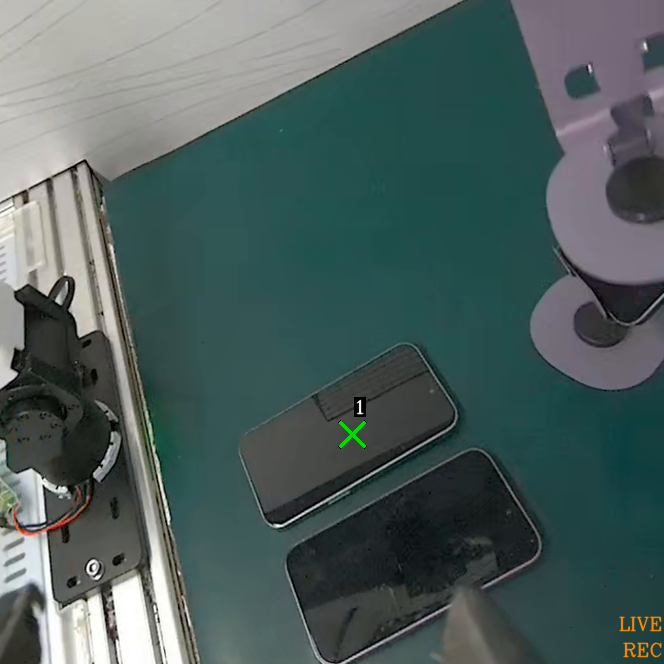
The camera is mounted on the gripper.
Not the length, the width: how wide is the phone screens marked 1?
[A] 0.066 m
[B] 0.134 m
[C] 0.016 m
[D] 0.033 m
[A]
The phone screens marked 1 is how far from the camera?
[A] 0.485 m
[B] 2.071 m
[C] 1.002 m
[A]
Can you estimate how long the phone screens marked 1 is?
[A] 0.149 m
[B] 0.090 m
[A]
